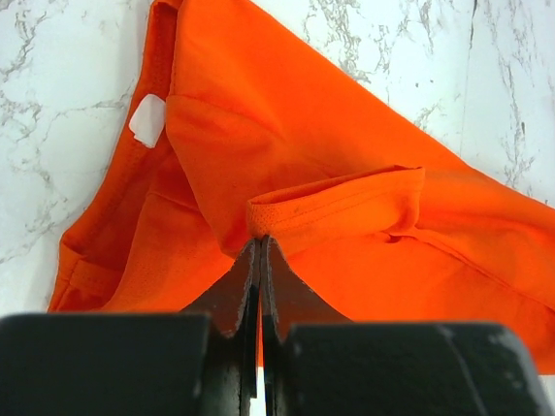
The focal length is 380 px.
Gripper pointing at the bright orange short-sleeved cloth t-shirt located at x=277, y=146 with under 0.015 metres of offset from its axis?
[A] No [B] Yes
A
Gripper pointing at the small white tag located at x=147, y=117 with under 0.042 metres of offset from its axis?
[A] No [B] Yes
A
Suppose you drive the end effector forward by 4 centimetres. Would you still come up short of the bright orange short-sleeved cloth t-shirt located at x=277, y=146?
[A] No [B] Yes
B
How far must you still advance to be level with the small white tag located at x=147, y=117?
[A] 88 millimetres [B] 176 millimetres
A
